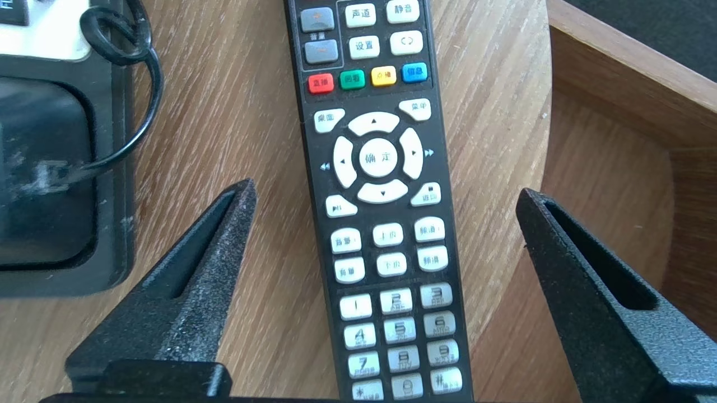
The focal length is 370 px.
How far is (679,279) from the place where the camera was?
0.837 ft

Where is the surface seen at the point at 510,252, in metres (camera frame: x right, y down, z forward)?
(0.068, 0.020, 0.162)

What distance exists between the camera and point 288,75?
0.14 m

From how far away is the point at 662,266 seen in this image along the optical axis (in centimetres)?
27.5

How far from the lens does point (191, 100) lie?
5.48 inches

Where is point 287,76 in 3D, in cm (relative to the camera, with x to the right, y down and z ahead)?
(-2.8, -5.1, 14.2)

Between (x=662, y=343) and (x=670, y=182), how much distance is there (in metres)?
0.28

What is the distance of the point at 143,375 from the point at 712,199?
1.068ft

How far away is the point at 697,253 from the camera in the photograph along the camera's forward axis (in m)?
0.25

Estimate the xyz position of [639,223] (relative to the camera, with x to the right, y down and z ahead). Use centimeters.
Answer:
(20.9, 1.3, 26.8)

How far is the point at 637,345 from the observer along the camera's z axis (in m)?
0.06

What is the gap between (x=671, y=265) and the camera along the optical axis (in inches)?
10.32

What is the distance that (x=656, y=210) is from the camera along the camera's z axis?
0.27 m

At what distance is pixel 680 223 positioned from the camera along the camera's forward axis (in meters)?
0.26
